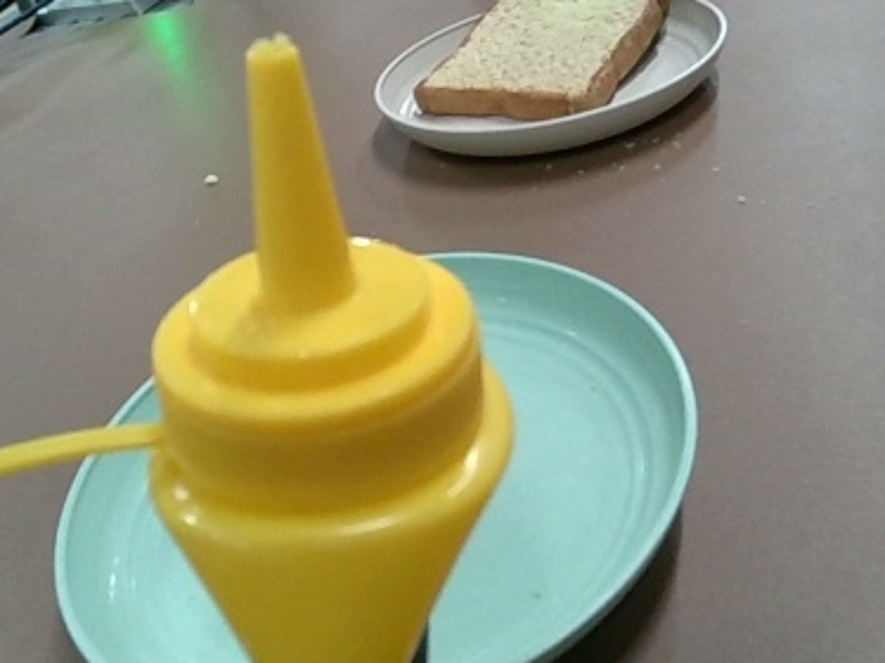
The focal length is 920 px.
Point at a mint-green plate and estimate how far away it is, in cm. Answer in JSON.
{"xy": [585, 503], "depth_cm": 26.4}
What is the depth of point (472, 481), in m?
0.097
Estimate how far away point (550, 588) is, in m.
0.242
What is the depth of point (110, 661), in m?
0.236
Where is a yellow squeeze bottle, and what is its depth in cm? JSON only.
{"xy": [337, 429], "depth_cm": 8.8}
